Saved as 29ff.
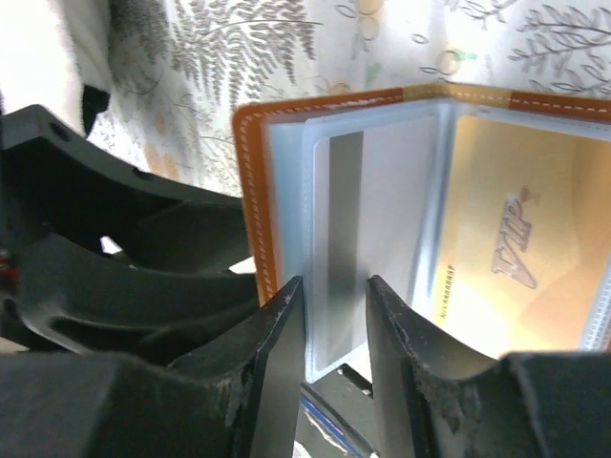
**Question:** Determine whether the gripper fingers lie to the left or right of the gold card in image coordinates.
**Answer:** left

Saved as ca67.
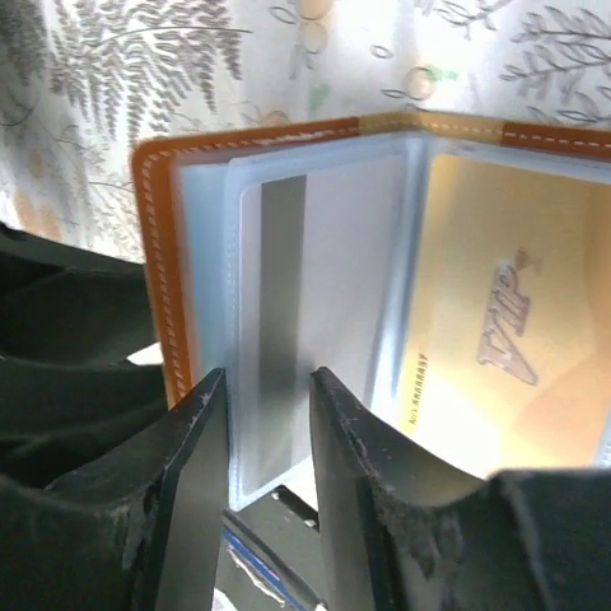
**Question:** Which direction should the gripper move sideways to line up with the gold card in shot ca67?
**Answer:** right

